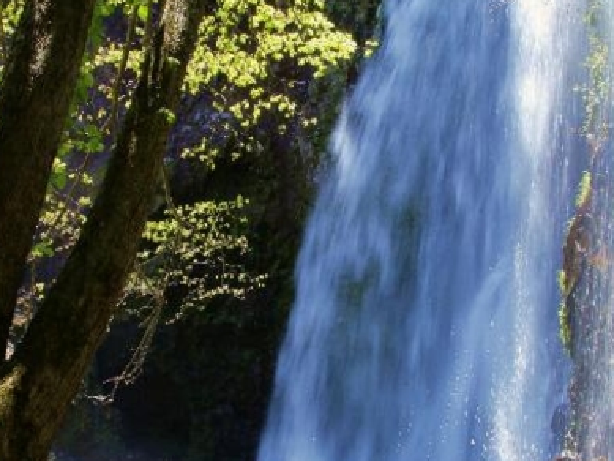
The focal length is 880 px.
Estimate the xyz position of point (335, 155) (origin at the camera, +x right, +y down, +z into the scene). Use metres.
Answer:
(0.66, -1.73, 20.42)

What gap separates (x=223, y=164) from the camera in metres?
20.3

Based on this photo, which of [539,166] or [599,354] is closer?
[599,354]

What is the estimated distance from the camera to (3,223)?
3274 mm

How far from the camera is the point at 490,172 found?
1758cm

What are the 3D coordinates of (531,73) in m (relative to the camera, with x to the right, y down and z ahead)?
(4.33, -3.03, 16.87)

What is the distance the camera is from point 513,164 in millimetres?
16873

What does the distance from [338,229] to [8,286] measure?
1676 cm

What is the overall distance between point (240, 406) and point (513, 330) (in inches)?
317

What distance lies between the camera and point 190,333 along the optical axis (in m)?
21.0

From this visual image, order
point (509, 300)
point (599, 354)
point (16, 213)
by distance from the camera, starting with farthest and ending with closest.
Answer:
point (509, 300)
point (599, 354)
point (16, 213)

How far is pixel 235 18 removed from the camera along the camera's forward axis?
7.52 meters

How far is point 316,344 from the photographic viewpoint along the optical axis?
19.7 meters

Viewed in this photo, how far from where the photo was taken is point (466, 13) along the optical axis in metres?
19.3

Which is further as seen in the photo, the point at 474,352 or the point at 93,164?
the point at 93,164

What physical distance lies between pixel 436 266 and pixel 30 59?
15.3 m

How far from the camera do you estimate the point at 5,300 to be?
3.29 m

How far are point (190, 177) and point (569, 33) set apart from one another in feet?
29.4

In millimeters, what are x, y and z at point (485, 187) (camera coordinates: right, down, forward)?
(3599, -876, 17693)

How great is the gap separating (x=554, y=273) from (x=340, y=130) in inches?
293

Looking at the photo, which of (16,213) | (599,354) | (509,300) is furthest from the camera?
(509,300)

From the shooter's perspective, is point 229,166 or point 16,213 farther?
point 229,166

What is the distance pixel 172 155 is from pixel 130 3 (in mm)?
15219
